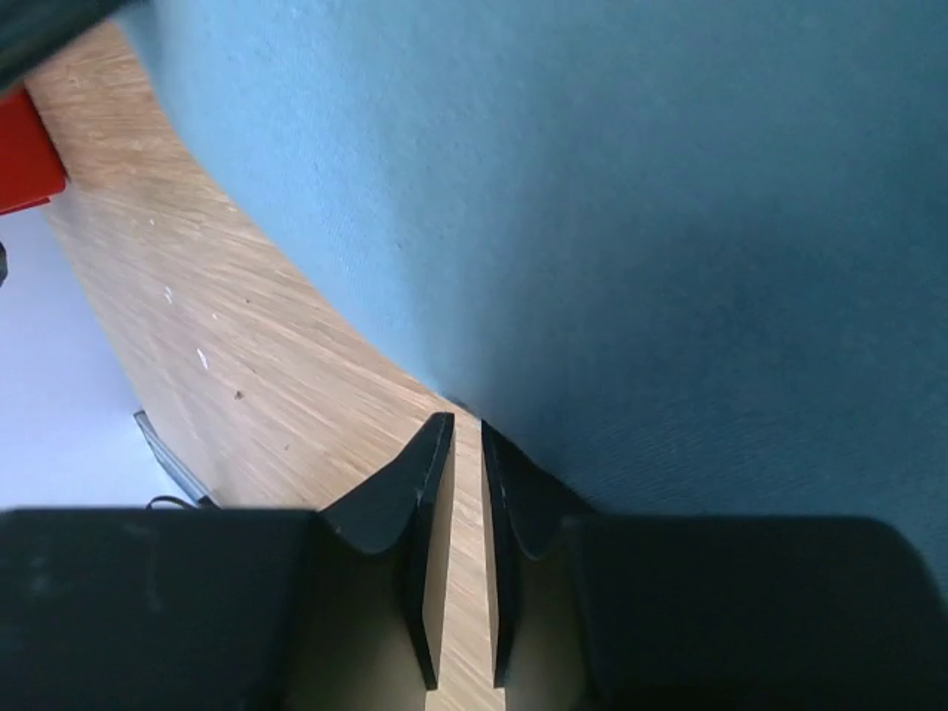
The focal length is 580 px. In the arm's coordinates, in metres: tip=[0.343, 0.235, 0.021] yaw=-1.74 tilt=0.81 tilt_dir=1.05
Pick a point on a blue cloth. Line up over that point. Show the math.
Blue cloth: at (643, 228)
Going straight down, the gripper lands at: (469, 422)
Error right in the image ≈ 0.036 m
Error up in the image ≈ 0.063 m
Image right, in the arm's axes = (cos(yaw), sin(yaw)) = (cos(-1.74), sin(-1.74)) = (-0.168, -0.986)
Image up, in the arm's axes = (-sin(yaw), cos(yaw)) = (0.986, -0.168)
Move = error right · image right + error up · image up = 0.036 · (-0.168, -0.986) + 0.063 · (0.986, -0.168) = (0.056, -0.046) m
New position = tip + move = (0.343, 0.235) + (0.056, -0.046) = (0.399, 0.189) m
Length of the move = √(0.056² + (-0.046)²) = 0.072 m
Lined up already (within 0.02 m)? 0.072 ≥ 0.02, so no
